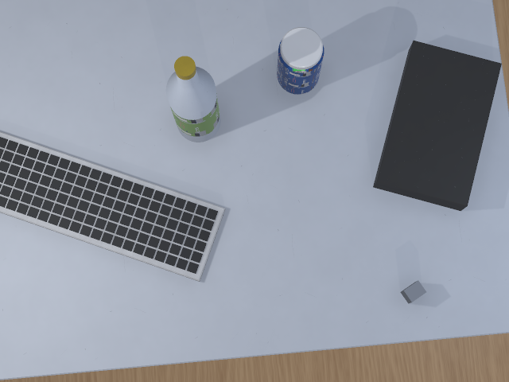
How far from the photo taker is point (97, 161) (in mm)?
1574

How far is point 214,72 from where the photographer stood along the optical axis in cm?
160.2

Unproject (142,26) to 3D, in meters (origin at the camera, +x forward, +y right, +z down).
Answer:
(1.618, -0.197, -0.289)

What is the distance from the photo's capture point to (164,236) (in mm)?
1533

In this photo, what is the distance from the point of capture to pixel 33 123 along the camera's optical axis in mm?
1587

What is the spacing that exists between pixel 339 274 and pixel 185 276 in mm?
256

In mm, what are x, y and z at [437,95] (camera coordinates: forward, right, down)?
(1538, 306, -159)

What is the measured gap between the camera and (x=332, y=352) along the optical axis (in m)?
2.17

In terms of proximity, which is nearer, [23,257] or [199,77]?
[199,77]

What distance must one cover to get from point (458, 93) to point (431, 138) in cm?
9.0

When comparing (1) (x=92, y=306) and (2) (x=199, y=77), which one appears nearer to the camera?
(2) (x=199, y=77)

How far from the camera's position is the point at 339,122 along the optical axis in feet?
5.20

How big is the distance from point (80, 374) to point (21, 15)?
0.92m

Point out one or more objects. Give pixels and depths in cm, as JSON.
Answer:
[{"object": "box", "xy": [437, 126], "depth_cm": 152.8}, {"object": "bottle", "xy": [193, 101], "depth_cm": 137.3}]

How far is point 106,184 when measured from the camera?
1553mm

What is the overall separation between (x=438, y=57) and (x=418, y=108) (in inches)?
3.78

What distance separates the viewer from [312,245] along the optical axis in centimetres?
154.6
